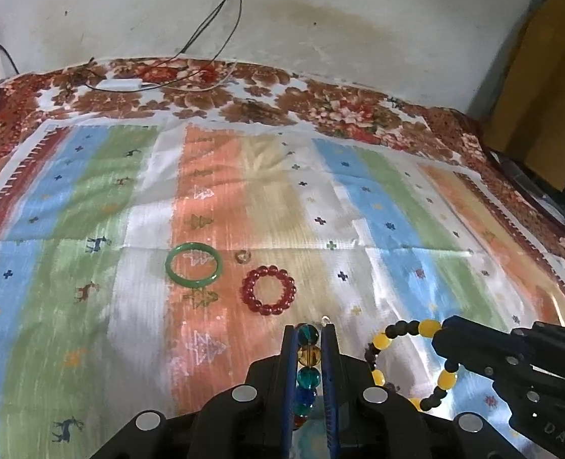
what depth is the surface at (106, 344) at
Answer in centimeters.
26.0 cm.
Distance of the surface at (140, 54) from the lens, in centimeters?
85.4 cm.
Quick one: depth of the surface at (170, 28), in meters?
0.821 m.
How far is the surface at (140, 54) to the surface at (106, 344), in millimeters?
976 mm.
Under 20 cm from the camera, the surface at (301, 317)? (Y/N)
N.
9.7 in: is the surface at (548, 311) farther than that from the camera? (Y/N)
Y.
